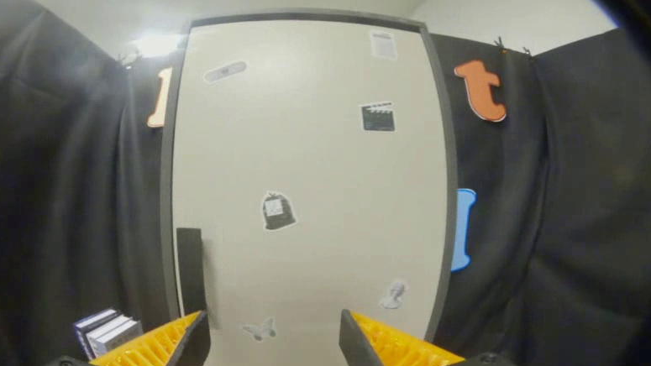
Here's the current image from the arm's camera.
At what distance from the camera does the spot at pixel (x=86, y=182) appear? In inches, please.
26.3
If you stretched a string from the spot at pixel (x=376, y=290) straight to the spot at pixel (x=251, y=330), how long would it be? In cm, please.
17.3
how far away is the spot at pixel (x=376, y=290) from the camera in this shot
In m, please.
0.320
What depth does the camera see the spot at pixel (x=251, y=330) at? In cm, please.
30.0
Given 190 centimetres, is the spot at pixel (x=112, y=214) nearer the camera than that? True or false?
True
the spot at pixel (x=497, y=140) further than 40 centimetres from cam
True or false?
True
